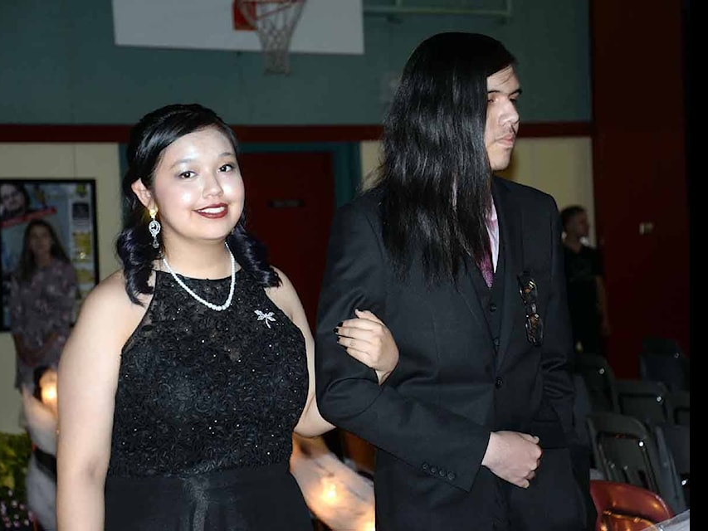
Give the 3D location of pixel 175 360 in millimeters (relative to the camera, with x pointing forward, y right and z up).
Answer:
(2222, -384, -205)

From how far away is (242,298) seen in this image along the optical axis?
2373 mm

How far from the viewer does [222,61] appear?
26.4 ft

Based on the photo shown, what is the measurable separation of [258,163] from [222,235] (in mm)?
6277

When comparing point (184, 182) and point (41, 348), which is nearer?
point (184, 182)

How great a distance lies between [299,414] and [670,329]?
781 cm

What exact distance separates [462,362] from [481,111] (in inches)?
19.8

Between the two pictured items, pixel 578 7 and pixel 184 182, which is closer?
pixel 184 182

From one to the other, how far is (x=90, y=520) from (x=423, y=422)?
2.41 ft

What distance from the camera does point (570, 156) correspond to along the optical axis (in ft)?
30.5

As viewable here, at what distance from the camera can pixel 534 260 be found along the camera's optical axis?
2223 mm

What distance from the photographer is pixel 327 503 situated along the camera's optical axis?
3.26 m

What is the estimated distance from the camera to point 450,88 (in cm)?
207

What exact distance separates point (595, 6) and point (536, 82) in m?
0.89

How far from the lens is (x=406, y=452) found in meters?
2.00

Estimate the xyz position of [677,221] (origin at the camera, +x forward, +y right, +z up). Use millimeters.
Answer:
(9582, 2982, 409)

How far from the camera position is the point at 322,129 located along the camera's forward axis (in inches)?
330

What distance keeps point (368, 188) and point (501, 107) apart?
330mm

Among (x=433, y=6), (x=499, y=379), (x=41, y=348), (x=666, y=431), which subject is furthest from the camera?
(x=433, y=6)

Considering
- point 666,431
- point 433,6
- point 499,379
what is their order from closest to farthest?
point 499,379, point 666,431, point 433,6

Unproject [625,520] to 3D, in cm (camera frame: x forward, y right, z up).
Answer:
(275, 72, -68)

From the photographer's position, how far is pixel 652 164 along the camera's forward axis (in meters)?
9.51

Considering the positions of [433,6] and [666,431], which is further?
[433,6]
